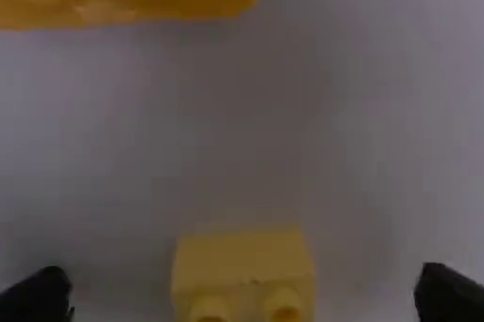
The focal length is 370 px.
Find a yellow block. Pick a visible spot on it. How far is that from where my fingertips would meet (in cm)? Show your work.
Where the fingertips would meet: pixel (244, 286), depth ~ 9.5 cm
Yellow block: pixel (242, 287), depth ~ 7.8 cm
Forward = object depth - fingertip depth = 7.8 - 9.5 = -1.7 cm
Right of the fingertips ~ -0.1 cm
Down from the fingertips ~ -0.6 cm
Distance = sqrt(forward**2 + right**2 + down**2) = sqrt((-1.7)**2 + (-0.1)**2 + (-0.6)**2) = 1.8 cm
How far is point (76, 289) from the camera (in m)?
0.10
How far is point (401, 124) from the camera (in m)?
0.09
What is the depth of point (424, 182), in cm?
9.4
